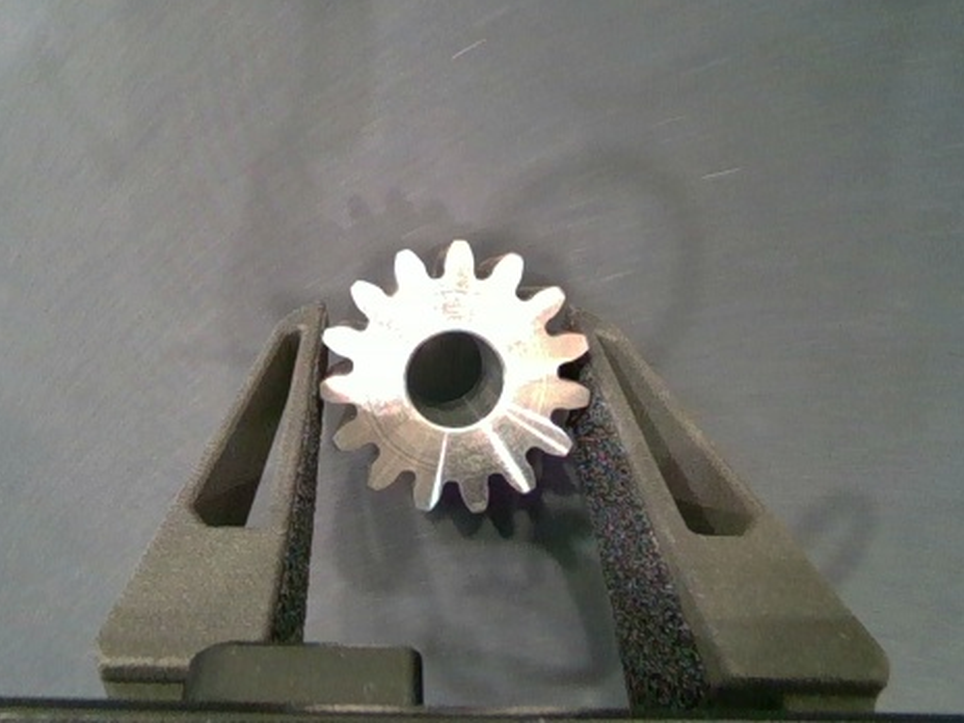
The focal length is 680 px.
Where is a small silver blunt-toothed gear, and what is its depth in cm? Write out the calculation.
Position in the image: (480, 337)
Edges: (452, 481), (462, 241)
Span in pixels = sqrt((462 - 452)^2 + (481 - 241)^2) = 240 px
Real span ≈ 3.7 cm
Distance from the camera = focal length * real span / span in pixels = 680 * 3.7 / 240 = 10.5 cm
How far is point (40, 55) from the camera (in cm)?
14.1
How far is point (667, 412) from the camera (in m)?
0.094
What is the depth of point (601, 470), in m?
0.099
